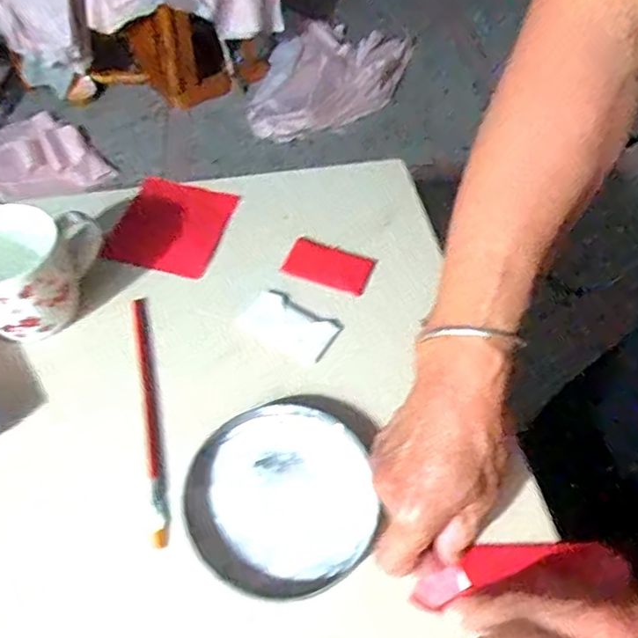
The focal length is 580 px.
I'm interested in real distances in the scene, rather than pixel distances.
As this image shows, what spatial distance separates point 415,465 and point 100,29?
167.5 cm

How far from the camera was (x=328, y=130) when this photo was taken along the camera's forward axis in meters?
1.675

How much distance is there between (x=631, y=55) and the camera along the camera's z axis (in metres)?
0.288

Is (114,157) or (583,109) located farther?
(114,157)

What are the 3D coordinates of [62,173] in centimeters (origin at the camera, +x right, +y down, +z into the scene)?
(-69.1, -39.1, 155.6)

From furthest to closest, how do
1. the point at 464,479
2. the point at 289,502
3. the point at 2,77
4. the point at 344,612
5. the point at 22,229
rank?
1. the point at 2,77
2. the point at 22,229
3. the point at 289,502
4. the point at 344,612
5. the point at 464,479

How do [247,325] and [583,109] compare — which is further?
[247,325]

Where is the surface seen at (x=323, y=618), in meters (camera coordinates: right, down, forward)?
(0.003, 0.185, 0.360)

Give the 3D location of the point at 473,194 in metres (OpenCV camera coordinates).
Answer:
(0.086, -0.069, 0.332)

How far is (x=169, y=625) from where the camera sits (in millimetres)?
353

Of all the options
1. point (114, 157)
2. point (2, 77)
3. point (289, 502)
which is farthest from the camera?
point (114, 157)

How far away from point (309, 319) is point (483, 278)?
0.195 m

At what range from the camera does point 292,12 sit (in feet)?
5.829

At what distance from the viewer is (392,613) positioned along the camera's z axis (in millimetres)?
363

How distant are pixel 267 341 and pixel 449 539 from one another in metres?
0.204

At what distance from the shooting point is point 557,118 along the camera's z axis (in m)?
0.304

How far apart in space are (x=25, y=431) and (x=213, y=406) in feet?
0.457

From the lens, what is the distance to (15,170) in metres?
1.542

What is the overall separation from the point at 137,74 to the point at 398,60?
2.593ft

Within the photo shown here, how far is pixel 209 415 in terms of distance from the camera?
0.431m

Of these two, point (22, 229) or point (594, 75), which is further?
point (22, 229)

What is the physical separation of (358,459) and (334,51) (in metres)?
1.755

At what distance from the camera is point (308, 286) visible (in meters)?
0.505
